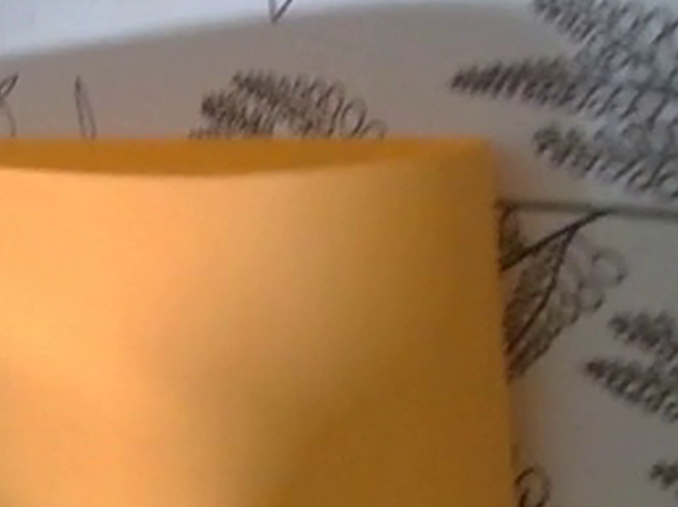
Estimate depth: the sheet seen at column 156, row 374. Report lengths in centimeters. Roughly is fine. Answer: Around 9 centimeters.
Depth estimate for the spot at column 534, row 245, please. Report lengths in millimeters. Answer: Around 73 millimeters.
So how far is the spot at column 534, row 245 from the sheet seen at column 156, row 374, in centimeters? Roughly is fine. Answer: Around 4 centimeters.
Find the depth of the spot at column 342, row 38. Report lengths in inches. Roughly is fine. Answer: Around 3 inches.
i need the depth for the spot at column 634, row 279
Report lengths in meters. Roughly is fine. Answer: Around 0.07 meters.
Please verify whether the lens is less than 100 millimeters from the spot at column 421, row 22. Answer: Yes.
